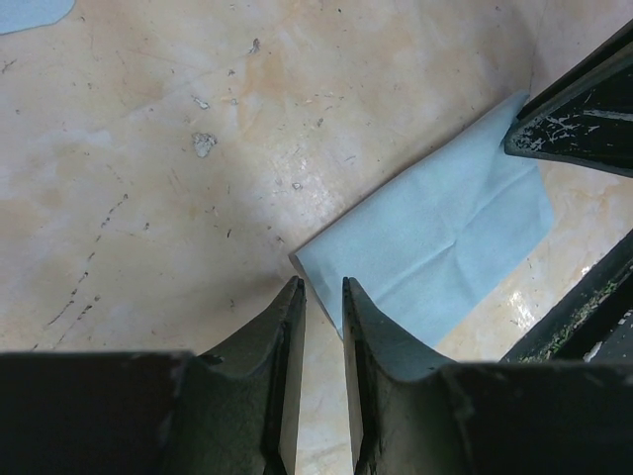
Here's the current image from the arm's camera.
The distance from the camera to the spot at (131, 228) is 0.134m.
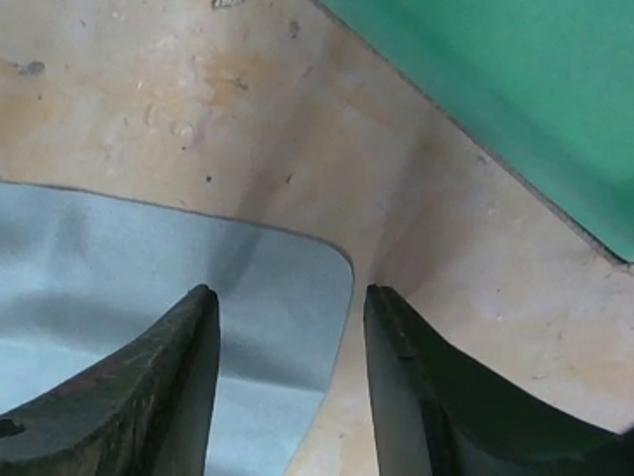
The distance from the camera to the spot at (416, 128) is 0.132m.
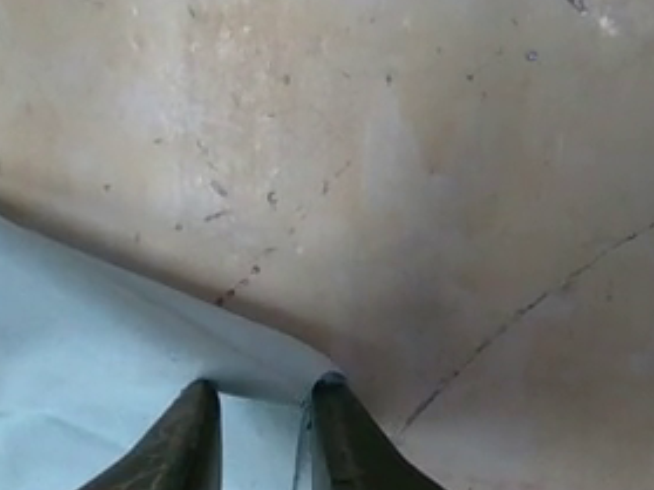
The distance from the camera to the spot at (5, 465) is 0.189m.
